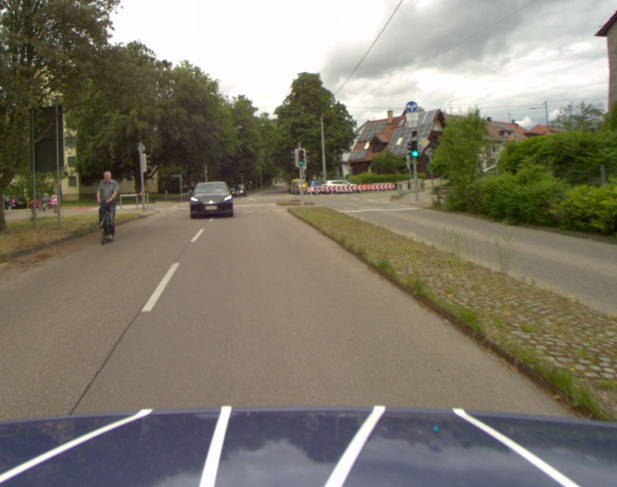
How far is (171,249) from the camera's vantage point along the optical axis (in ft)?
34.7

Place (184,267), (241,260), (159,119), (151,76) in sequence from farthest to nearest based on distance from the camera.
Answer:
1. (159,119)
2. (151,76)
3. (241,260)
4. (184,267)

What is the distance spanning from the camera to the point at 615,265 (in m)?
9.06

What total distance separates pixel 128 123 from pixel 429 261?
1608 inches

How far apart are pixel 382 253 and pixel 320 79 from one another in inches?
2442

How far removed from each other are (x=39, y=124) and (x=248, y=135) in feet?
210

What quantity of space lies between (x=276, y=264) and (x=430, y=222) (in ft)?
28.7

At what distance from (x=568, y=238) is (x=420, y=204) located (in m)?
11.9

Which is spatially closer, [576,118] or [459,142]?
[459,142]

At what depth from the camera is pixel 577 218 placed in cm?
1158

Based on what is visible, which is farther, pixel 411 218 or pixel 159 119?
pixel 159 119

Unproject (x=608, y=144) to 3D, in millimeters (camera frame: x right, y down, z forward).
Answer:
(9303, -3277, 16149)

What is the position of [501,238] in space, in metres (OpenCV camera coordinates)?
(4.65, -0.21, 12.54)

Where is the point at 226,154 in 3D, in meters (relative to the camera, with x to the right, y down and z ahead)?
(-11.06, -11.69, 57.78)

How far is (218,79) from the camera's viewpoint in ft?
162

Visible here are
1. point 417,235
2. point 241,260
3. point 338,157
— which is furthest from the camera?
point 338,157

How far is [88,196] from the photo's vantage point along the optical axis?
5633cm

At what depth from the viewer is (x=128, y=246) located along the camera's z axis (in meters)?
11.2

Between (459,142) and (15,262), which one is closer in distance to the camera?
(15,262)

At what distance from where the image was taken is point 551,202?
12.7 meters

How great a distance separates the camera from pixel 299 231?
14.3 m

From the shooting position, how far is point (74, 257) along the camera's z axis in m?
9.82

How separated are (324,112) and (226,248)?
58.4 metres
